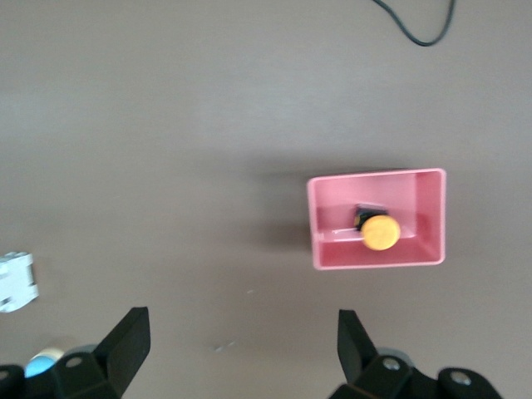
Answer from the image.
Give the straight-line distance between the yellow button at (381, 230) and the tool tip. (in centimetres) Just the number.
22.7
